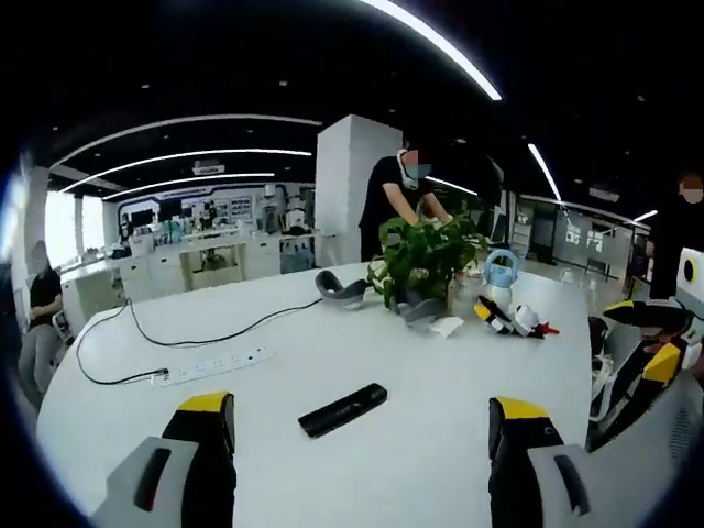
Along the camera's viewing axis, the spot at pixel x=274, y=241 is 223 centimeters out.
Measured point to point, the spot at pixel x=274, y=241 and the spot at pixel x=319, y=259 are 67 centimeters apart.
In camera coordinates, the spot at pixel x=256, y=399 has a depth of 32 centimeters.
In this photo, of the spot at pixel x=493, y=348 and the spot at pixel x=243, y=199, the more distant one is the spot at pixel x=243, y=199.
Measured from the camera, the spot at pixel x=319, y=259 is 277 centimeters away.
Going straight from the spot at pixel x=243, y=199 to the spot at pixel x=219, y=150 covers 110 centimeters.
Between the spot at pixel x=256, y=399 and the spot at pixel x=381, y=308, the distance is 46 centimeters.
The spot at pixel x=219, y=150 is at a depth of 274 centimeters.
